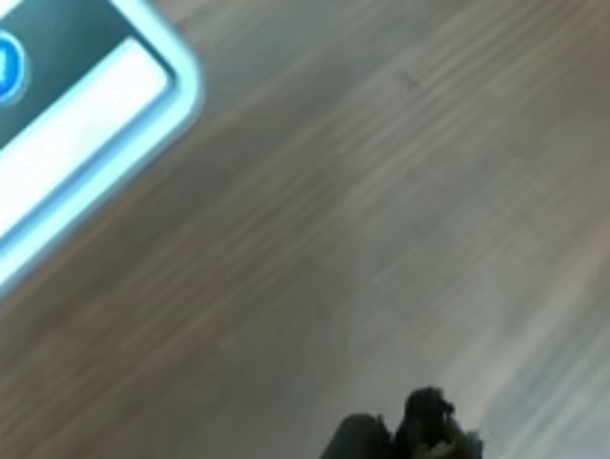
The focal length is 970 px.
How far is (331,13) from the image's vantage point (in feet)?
0.835

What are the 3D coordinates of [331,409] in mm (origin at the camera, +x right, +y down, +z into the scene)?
(8, 48, 270)

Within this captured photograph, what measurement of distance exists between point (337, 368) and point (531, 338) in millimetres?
55

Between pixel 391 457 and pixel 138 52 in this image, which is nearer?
pixel 391 457

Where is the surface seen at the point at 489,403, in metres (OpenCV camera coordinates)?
(0.052, 0.049, 0.275)

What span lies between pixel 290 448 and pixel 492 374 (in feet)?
0.194

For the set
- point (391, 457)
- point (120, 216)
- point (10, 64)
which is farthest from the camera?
point (120, 216)

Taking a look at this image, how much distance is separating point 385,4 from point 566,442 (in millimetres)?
135

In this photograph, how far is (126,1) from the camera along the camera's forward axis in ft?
0.760

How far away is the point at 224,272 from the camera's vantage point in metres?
0.261

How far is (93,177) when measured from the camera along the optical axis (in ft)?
0.786

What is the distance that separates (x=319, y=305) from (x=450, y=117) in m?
0.062

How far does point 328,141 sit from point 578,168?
7.2 cm

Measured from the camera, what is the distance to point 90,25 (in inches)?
9.10

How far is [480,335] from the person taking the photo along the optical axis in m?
0.272

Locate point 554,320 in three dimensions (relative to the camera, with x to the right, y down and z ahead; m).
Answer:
(0.071, 0.026, 0.274)

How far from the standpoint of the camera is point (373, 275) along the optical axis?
26.6 cm

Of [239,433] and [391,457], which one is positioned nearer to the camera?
[391,457]

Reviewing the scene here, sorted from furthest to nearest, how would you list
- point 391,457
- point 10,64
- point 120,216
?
point 120,216, point 10,64, point 391,457

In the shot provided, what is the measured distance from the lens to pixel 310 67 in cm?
25.6

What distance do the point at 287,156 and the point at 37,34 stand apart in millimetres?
70

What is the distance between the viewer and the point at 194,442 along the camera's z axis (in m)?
0.267

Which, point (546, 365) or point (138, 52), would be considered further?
point (546, 365)
